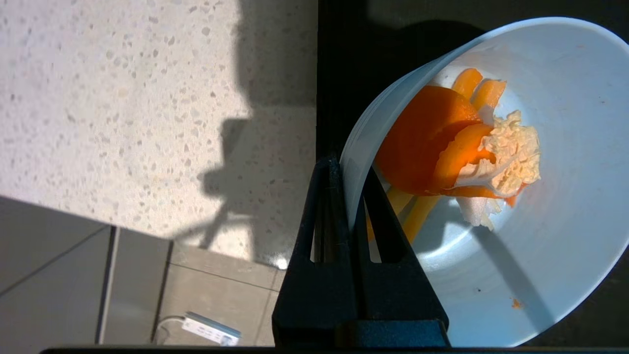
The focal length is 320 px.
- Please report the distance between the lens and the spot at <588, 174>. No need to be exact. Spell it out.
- Sixteen centimetres
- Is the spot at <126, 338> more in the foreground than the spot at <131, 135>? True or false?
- False
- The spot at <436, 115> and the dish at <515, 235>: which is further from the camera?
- The dish at <515, 235>
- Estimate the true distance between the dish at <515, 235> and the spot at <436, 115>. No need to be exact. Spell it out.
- Ten centimetres
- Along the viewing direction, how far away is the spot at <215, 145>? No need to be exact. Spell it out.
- Nineteen centimetres
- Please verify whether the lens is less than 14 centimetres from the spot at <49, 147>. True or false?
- False
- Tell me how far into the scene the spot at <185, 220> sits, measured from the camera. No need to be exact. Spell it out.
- Twenty-one centimetres
